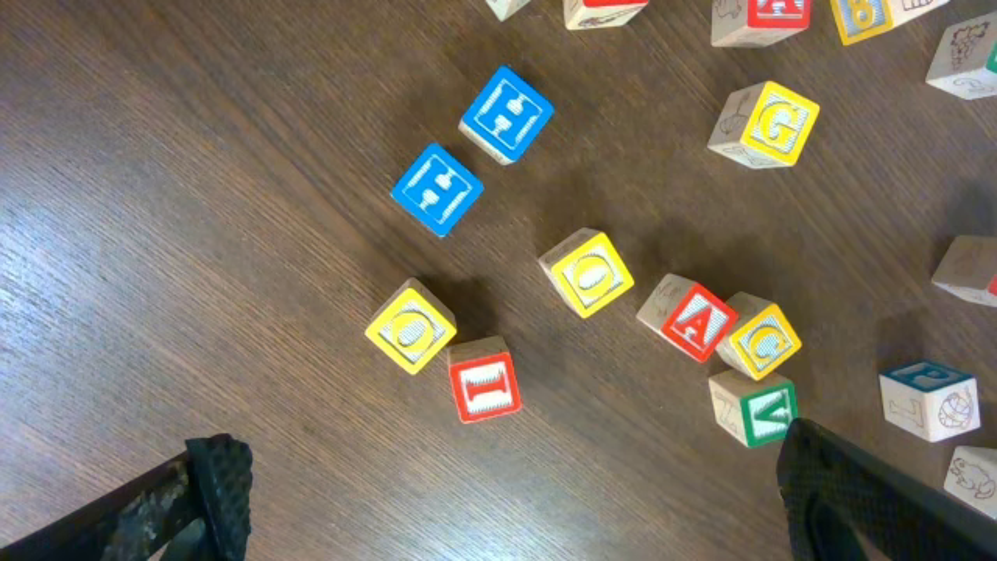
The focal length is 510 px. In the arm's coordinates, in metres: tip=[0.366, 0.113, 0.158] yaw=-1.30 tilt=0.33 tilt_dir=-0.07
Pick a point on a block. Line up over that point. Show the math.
Block: at (413, 328)
Going straight down, the gripper lands at: (459, 301)
Offset right in the image ≈ -0.022 m
Offset up in the image ≈ -0.006 m
Image right, in the arm's axes = (cos(yaw), sin(yaw)) = (cos(-1.30), sin(-1.30)) = (0.267, -0.964)
Image up, in the arm's axes = (-sin(yaw), cos(yaw)) = (0.964, 0.267)
Move = offset right * image right + offset up * image up = -0.022 * (0.267, -0.964) + (-0.006) * (0.964, 0.267) = (-0.012, 0.020) m
New position = tip + move = (0.366, 0.113) + (-0.012, 0.020) = (0.354, 0.133) m
Distance to move = sqrt((-0.012)^2 + 0.020^2) = 0.023 m
Lined up already (within 0.02 m)? 0.023 >= 0.02, so no
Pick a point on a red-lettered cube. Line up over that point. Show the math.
Red-lettered cube: at (683, 312)
Going straight down, the gripper lands at: (459, 301)
Offset right in the image ≈ 0.106 m
Offset up in the image ≈ -0.001 m
Image right, in the arm's axes = (cos(yaw), sin(yaw)) = (cos(-1.30), sin(-1.30)) = (0.267, -0.964)
Image up, in the arm's axes = (-sin(yaw), cos(yaw)) = (0.964, 0.267)
Move = offset right * image right + offset up * image up = 0.106 * (0.267, -0.964) + (-0.001) * (0.964, 0.267) = (0.027, -0.102) m
New position = tip + move = (0.366, 0.113) + (0.027, -0.102) = (0.393, 0.011) m
Distance to move = sqrt(0.027^2 + (-0.102)^2) = 0.106 m
Lined up already (within 0.02 m)? 0.106 >= 0.02, so no
